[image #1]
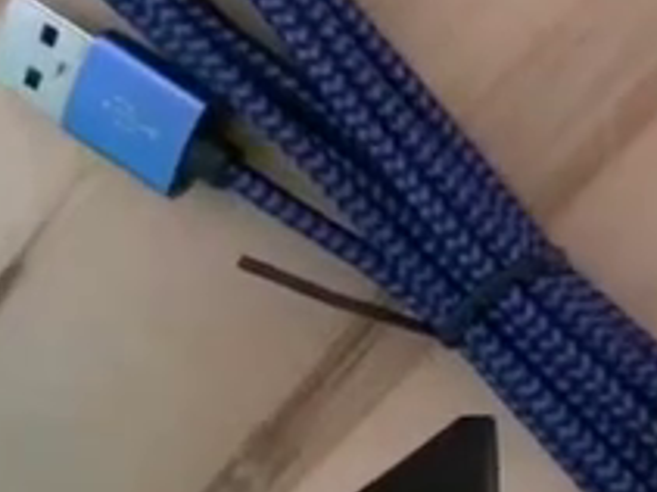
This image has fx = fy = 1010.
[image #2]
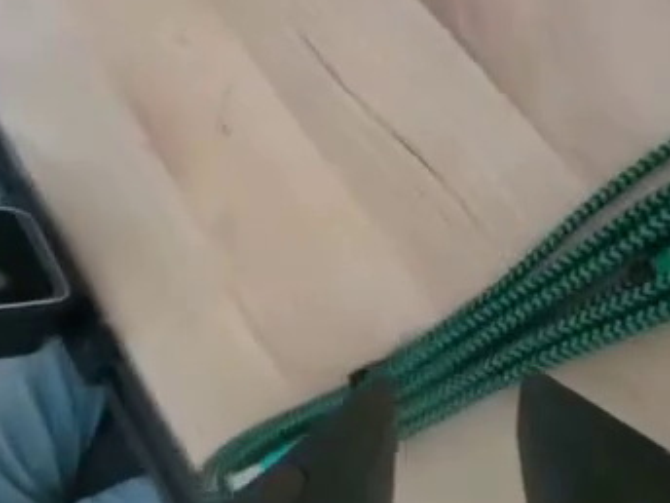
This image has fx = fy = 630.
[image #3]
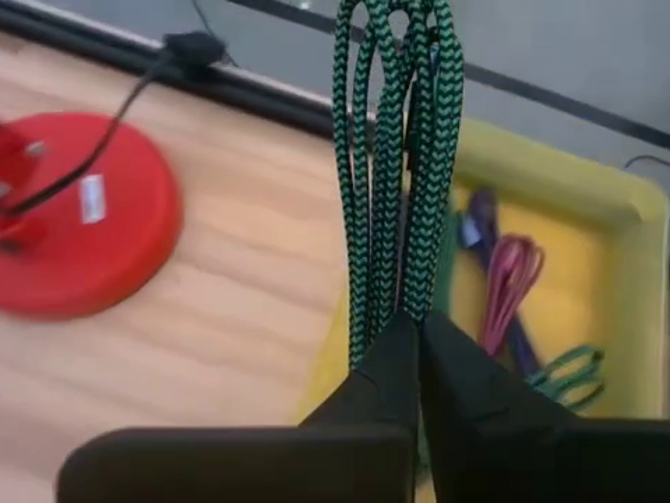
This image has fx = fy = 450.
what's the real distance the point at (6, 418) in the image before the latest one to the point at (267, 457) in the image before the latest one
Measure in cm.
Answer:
56.2 centimetres.
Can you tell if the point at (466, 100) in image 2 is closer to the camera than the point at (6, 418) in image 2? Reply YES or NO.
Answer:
YES.
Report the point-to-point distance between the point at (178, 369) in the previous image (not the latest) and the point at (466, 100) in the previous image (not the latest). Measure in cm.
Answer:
12.6 centimetres.
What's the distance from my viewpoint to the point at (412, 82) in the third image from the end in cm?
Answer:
12.6 centimetres.
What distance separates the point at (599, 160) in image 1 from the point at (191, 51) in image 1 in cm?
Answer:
5.2 centimetres.
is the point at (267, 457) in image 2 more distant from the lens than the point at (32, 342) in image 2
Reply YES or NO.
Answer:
NO.
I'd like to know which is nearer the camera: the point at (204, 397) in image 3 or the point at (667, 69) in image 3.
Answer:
The point at (204, 397) in image 3.
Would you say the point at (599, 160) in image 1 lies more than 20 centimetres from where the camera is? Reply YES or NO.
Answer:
NO.
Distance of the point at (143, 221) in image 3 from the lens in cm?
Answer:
30.1 centimetres.
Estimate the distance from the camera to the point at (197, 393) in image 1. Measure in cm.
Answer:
14.3 centimetres.
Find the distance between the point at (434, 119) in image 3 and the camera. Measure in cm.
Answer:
10.3 centimetres.
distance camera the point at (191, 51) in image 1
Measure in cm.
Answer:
13.3 centimetres.
